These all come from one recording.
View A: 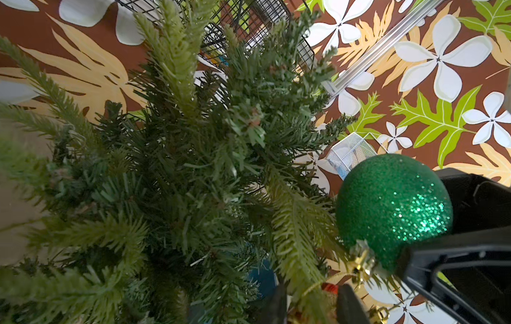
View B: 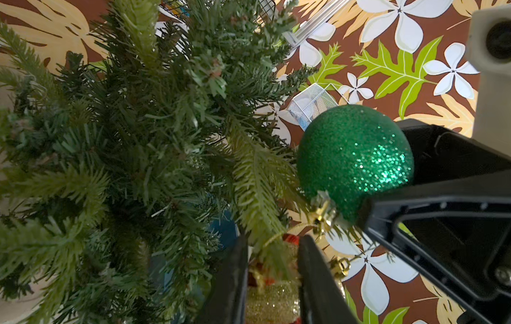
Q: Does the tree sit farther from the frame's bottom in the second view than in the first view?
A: yes
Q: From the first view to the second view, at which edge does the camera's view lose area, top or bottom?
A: top
